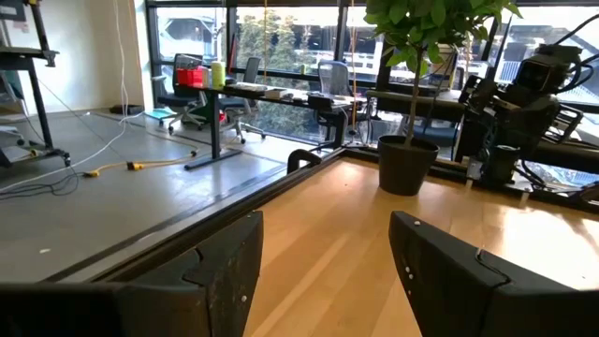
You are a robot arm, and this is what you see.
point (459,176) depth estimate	28 inches
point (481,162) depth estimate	30 inches
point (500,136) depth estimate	25 inches
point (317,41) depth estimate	145 inches
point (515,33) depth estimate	108 inches
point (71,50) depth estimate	170 inches
